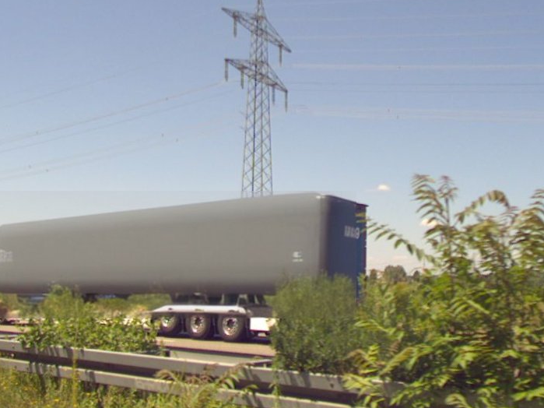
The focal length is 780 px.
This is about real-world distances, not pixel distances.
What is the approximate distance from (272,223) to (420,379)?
30.7 feet

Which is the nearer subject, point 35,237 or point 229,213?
point 229,213

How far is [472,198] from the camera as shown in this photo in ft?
15.5

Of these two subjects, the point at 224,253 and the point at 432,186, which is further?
the point at 224,253

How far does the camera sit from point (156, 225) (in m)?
24.3

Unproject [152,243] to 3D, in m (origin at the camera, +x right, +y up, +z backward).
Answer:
(-3.75, -1.21, -24.25)

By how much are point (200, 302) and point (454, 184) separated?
18352 mm

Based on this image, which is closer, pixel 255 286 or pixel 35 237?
pixel 255 286

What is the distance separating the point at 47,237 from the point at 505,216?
1005 inches

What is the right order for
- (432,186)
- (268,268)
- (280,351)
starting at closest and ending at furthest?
(432,186), (280,351), (268,268)

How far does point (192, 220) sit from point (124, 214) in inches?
121

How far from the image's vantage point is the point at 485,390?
37.3 feet

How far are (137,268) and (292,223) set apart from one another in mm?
6343

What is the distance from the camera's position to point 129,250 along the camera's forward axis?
24.9 meters

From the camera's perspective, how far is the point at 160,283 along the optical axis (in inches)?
937

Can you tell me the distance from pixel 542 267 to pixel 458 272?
2.91 feet

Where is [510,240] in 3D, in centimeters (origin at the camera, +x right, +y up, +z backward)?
(144, -22, -475)

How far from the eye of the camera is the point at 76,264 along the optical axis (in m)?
26.7

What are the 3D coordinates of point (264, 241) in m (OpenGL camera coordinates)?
(-0.23, -1.02, -21.37)

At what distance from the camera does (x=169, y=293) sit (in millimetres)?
23536

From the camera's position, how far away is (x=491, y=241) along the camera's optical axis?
534 centimetres

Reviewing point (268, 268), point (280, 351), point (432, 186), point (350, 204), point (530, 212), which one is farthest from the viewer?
point (268, 268)

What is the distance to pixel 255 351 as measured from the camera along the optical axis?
260 inches
